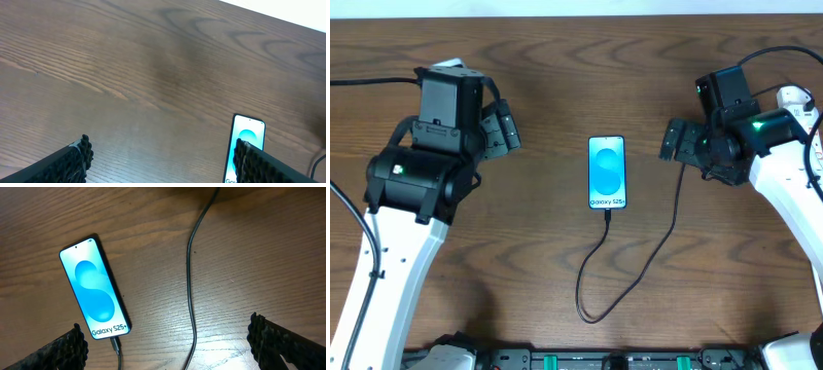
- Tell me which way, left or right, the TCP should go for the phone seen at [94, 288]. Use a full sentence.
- With the gripper as reference, the phone seen at [94, 288] sits to the left.
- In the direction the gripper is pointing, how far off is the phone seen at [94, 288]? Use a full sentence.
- Along where the gripper points, the separation between its tips and the phone seen at [94, 288] is 0.153 m.
